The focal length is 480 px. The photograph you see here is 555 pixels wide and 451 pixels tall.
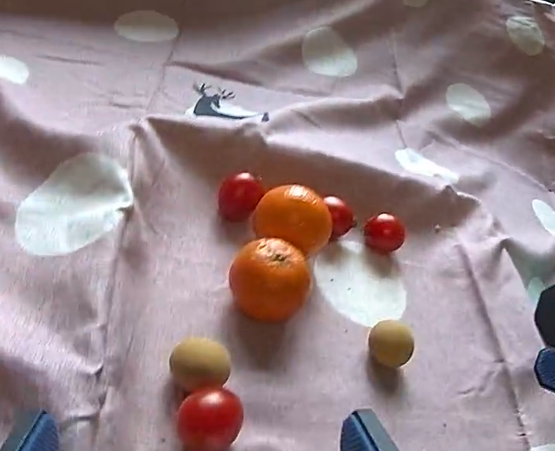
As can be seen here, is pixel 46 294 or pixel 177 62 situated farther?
pixel 177 62

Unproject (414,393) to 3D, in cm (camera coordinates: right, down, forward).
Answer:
(8.1, 9.2, 25.2)

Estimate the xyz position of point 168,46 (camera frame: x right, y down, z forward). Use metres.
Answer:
(-0.103, -0.183, 0.446)

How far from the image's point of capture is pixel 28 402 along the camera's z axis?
0.481 feet

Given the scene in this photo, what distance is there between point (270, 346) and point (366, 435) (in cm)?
14.3

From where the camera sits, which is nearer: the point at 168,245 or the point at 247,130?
the point at 168,245

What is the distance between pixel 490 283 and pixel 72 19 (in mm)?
459

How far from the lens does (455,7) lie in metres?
0.59

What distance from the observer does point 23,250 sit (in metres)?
0.21

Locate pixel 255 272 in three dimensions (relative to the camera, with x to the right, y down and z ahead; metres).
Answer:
(-0.011, 0.023, 0.234)

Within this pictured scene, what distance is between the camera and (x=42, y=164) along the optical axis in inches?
10.01

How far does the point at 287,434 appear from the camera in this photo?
207 mm

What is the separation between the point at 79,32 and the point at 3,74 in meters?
0.13

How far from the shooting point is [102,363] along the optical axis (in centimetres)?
17.0

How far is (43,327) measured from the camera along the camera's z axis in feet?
0.58

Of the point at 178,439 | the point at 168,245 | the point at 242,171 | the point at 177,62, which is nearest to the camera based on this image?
the point at 178,439

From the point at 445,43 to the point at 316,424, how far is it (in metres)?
0.54

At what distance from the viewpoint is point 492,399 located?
25.9cm

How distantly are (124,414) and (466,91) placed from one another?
0.56m

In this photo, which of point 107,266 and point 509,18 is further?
point 509,18

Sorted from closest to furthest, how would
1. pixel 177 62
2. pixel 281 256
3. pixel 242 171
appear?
1. pixel 281 256
2. pixel 242 171
3. pixel 177 62

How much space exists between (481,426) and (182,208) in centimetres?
22.5

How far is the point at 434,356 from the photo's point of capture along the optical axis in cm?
27.8
